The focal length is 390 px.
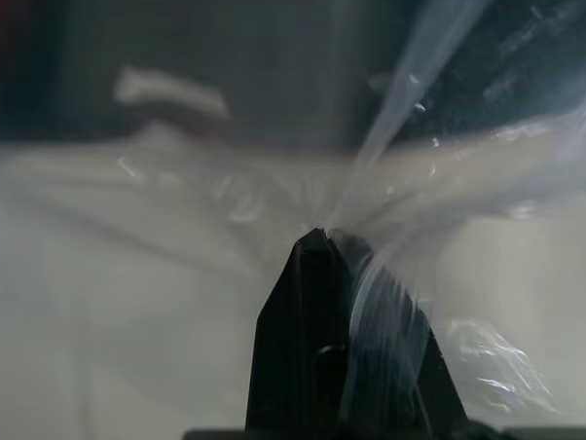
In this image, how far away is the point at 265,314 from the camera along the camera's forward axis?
76mm

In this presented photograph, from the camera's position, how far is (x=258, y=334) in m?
0.07

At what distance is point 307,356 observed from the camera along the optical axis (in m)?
0.06

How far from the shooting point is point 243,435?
1.90 inches

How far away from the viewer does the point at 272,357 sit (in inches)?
2.59

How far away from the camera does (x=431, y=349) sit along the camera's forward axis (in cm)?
6.7

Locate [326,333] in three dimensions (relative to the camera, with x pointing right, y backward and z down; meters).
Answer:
(0.006, -0.067, 0.020)

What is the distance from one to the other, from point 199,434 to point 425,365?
0.04 meters

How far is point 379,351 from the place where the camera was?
0.07 m

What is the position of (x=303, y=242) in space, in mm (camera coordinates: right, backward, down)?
(2, -93, 6)

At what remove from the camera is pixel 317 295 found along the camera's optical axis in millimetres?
74

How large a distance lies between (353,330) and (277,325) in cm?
1.4

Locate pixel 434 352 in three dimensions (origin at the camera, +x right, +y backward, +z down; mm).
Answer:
(25, -66, 23)

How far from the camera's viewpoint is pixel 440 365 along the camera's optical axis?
65 millimetres
